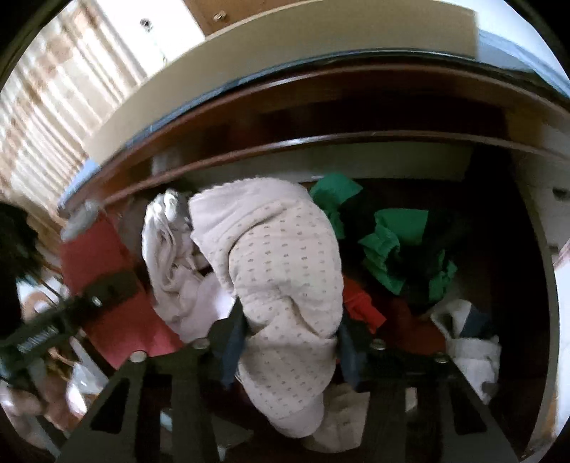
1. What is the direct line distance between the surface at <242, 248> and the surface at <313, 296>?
Approximately 3.6 cm.
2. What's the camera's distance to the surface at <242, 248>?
Approximately 9.3 cm.
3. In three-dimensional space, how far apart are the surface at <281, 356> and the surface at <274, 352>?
Approximately 0.4 cm.
